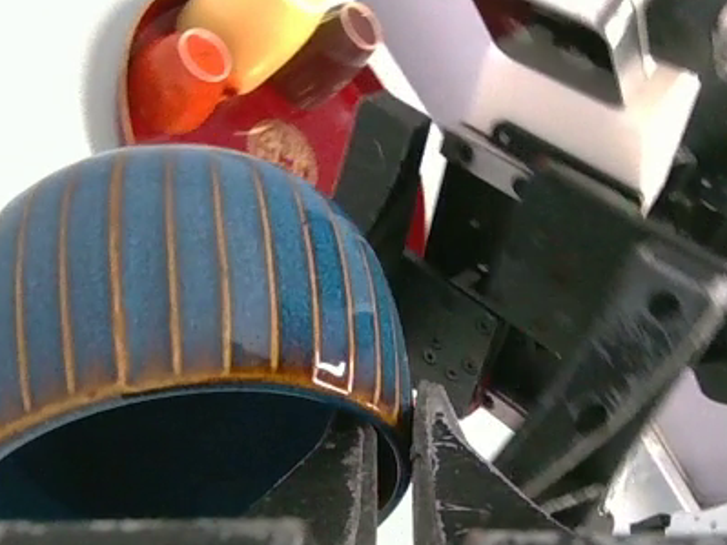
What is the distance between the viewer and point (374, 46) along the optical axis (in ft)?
1.92

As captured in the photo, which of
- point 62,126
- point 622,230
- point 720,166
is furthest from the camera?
point 62,126

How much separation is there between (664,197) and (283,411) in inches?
5.99

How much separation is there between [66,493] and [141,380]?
0.212 feet

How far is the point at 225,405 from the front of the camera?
16.0 cm

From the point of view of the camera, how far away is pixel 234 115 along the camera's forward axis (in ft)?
1.88

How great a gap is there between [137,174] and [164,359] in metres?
0.03

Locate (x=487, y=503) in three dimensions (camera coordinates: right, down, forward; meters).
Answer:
(0.015, 0.027, 0.082)

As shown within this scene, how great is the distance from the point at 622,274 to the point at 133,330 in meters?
0.12

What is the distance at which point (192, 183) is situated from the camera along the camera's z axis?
118 millimetres

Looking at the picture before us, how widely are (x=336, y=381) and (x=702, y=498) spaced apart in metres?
1.04

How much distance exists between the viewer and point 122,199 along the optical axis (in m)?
0.11

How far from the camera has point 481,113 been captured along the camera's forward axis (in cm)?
21.1

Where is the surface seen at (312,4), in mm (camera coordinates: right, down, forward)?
(-35, -189, 518)

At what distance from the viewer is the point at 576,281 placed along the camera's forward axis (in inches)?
7.50

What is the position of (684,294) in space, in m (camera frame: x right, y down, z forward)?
(0.074, 0.005, 0.159)

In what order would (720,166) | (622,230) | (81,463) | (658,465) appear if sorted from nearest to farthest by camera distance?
(81,463) → (622,230) → (720,166) → (658,465)

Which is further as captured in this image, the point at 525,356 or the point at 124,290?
the point at 525,356

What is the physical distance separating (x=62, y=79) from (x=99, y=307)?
1.400ft

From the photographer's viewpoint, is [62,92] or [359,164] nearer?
[359,164]

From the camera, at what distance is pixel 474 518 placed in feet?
0.26

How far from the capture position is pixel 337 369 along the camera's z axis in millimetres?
112

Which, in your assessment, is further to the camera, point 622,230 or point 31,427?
point 622,230
